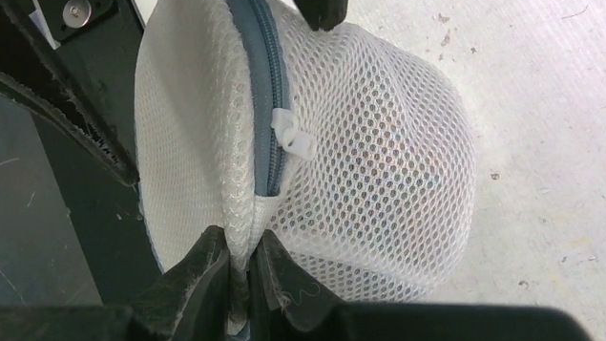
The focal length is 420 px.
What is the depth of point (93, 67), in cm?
38.1
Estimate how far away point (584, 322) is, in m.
0.279
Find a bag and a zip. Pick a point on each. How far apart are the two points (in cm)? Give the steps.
Bag: at (302, 131), depth ≈ 12.3 cm
Zip: at (254, 21), depth ≈ 12.6 cm
Offset across the image ≈ 3.7 cm
Depth offset = 12.6 - 12.3 = 0.3 cm
Total distance = √(offset across the image² + depth offset²) = √(3.7² + 0.3²) = 3.7 cm
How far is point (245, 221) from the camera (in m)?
0.116
